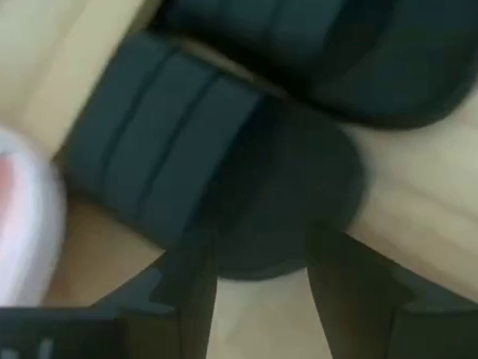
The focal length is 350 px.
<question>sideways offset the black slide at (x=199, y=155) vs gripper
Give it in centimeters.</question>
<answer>2.5 centimeters left</answer>
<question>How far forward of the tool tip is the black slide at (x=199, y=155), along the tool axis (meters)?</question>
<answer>0.053 meters</answer>
